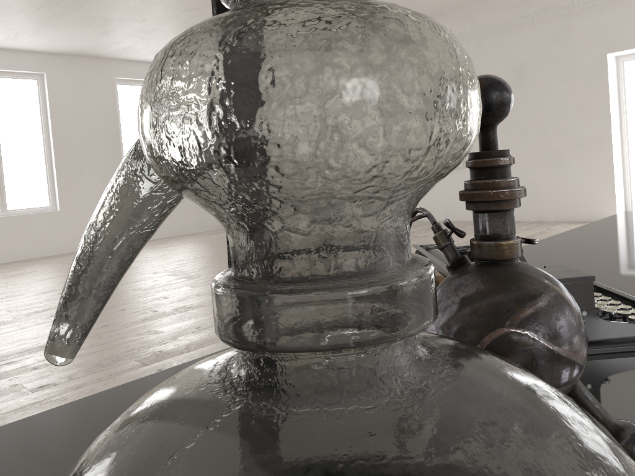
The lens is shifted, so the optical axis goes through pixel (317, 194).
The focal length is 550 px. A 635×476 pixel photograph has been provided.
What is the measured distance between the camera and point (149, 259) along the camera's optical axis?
8630 mm

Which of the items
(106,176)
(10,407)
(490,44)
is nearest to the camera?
(10,407)

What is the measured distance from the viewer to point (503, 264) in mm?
403

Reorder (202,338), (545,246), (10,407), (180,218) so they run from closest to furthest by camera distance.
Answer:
(545,246) < (10,407) < (202,338) < (180,218)

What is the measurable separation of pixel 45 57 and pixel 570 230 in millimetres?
10807

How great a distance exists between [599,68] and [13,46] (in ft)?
32.4

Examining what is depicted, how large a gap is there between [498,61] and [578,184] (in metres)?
2.55

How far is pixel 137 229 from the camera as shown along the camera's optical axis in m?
0.20

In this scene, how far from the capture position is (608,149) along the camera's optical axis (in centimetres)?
852

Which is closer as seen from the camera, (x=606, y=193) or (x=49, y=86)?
(x=606, y=193)

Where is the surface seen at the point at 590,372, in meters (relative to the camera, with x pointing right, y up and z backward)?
(0.31, -0.20, -0.62)

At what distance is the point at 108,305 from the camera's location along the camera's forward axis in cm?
544

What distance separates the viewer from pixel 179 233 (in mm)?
12252

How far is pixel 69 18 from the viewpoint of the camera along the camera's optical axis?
8.42m

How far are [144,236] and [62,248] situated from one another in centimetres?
1137

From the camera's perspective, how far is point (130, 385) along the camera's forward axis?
69cm

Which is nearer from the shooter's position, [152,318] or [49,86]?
[152,318]

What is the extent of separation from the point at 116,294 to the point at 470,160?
6089mm

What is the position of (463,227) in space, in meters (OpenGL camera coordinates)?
(2.50, -0.57, -9.37)

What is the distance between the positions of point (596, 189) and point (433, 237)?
9.30m

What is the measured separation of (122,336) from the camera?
13.9 ft

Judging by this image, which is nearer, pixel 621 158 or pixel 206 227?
pixel 621 158

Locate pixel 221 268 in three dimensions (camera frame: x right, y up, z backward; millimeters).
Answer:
(-1254, -968, -7175)
